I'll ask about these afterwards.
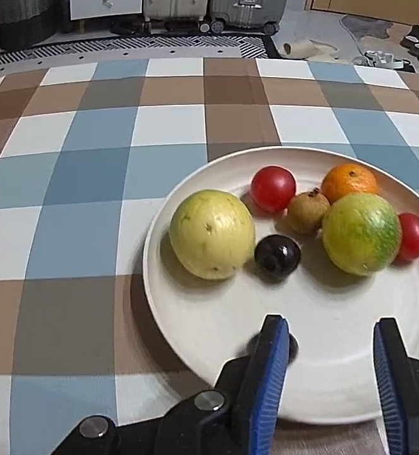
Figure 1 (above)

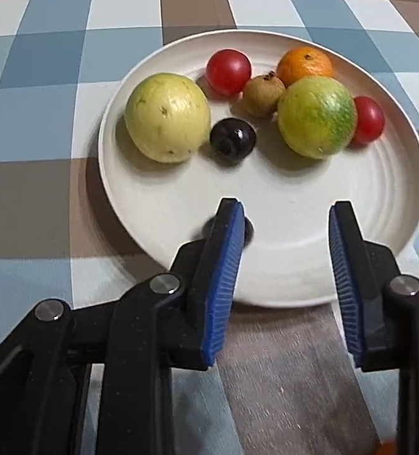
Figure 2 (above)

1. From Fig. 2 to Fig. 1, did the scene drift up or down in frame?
Down.
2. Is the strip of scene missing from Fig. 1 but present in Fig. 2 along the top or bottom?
Bottom.
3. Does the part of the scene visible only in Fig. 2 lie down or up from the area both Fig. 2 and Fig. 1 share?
Down.
